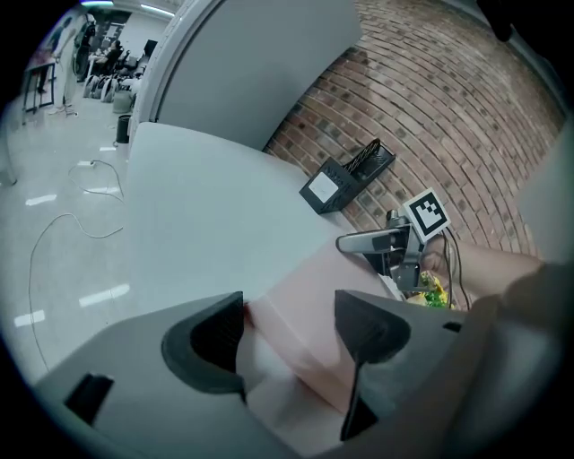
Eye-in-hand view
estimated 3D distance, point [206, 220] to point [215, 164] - 14.0 centimetres.
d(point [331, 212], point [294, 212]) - 21.3 centimetres.
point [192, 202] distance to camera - 13.9 centimetres.
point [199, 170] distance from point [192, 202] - 7.5 centimetres.
